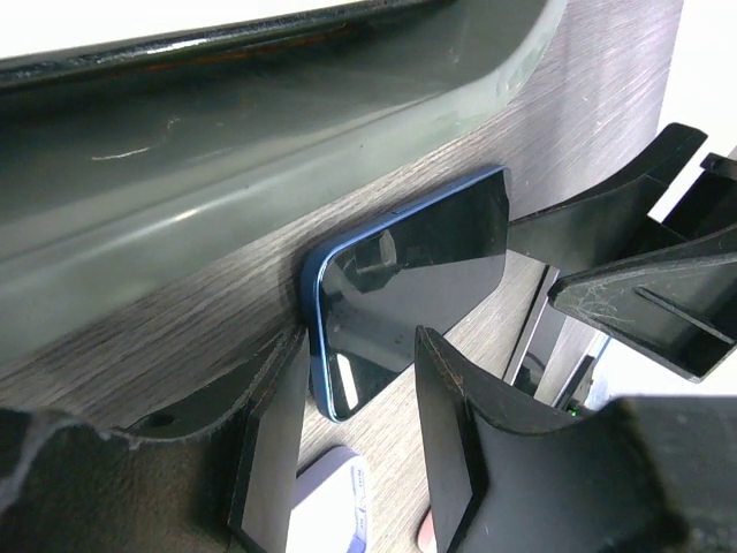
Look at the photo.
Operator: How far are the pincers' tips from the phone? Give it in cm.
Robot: 5.1 centimeters
